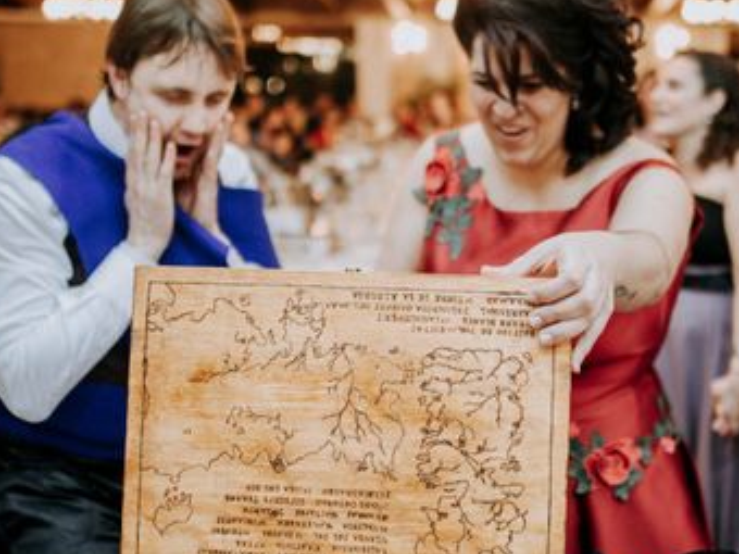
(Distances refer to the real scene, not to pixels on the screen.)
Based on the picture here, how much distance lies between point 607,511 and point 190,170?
2.99 feet

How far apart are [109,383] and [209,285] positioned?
2.10ft

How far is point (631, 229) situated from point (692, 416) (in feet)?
6.28

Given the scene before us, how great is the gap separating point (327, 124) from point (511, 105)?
34.8 feet

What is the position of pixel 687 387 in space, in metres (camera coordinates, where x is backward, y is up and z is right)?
(-3.20, -0.36, 1.02)

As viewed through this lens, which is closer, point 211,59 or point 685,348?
point 211,59

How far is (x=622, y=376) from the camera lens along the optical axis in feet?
5.22

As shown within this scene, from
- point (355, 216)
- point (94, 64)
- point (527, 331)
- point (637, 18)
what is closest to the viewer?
point (527, 331)

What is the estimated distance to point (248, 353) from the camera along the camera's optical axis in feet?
3.32

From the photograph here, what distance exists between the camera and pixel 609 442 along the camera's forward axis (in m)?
1.56

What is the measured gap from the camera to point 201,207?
5.92ft

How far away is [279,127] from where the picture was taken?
31.2 feet

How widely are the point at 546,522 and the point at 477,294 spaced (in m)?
0.23

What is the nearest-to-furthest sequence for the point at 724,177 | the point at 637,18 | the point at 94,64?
the point at 637,18 < the point at 724,177 < the point at 94,64

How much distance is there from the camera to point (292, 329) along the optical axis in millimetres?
1008

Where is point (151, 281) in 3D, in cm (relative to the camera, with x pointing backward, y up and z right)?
(-104, 0, -22)

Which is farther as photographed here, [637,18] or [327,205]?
[327,205]

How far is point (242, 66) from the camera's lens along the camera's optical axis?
5.87 ft

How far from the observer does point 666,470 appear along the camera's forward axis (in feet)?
5.26

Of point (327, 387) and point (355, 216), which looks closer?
point (327, 387)

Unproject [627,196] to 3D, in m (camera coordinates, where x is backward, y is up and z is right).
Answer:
(-1.55, 0.12, 0.40)

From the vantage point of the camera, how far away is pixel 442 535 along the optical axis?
3.08 feet

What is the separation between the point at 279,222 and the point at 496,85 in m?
3.49
